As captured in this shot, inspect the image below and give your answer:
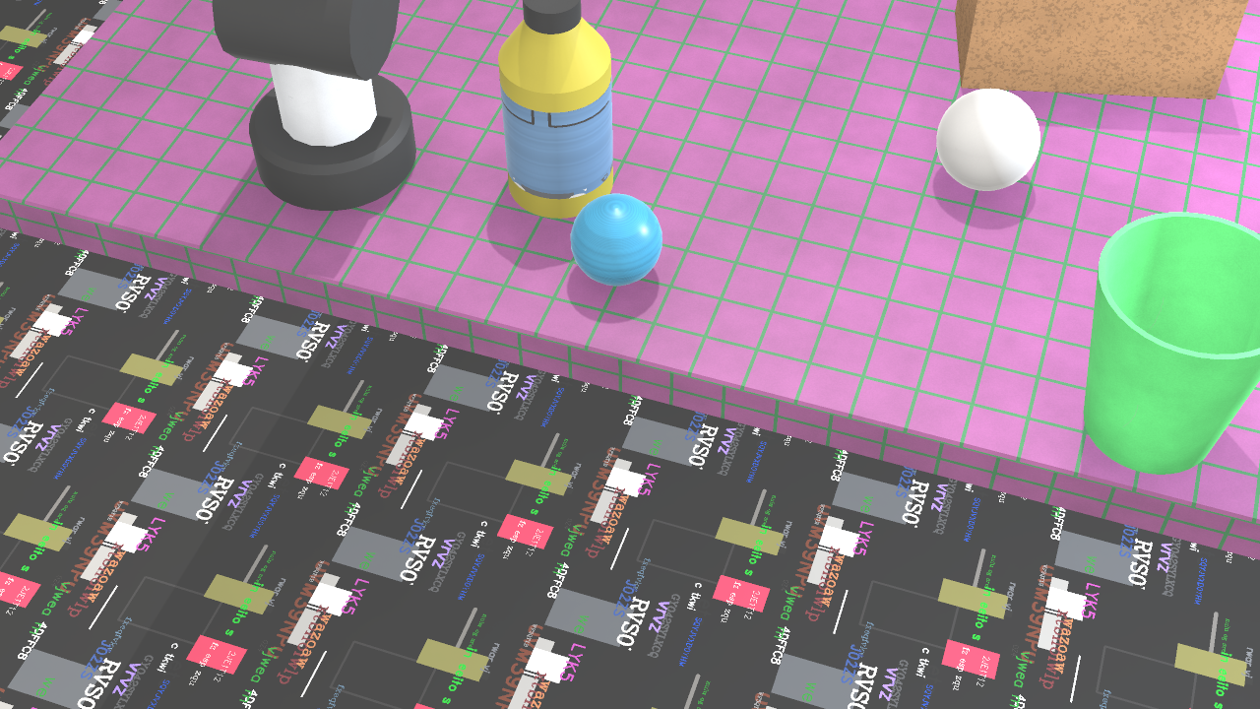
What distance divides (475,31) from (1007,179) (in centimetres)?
34.5

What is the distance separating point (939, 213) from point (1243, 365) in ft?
0.777

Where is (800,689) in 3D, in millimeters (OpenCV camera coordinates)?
(149, 292, 1442)

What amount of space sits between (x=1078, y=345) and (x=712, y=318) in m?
0.192

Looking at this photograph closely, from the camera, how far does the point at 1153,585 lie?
4.952 feet

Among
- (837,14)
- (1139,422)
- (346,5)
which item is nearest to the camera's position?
(1139,422)

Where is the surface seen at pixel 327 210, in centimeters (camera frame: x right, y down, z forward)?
(-16.9, -8.1, 92.6)

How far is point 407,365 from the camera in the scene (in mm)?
1686

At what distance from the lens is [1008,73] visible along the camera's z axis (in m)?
0.985

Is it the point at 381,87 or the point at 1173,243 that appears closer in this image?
the point at 1173,243

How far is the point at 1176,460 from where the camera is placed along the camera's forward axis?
79.7 cm

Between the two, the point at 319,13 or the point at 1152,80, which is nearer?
the point at 319,13

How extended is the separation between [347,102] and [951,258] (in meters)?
0.340

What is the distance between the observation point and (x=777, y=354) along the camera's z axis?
860 millimetres

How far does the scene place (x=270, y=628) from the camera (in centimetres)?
148.5

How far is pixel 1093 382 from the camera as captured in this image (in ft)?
2.613

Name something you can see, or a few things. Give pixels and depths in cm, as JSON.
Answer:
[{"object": "ball", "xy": [988, 139], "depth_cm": 89.7}]

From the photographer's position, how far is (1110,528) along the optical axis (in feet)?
5.087
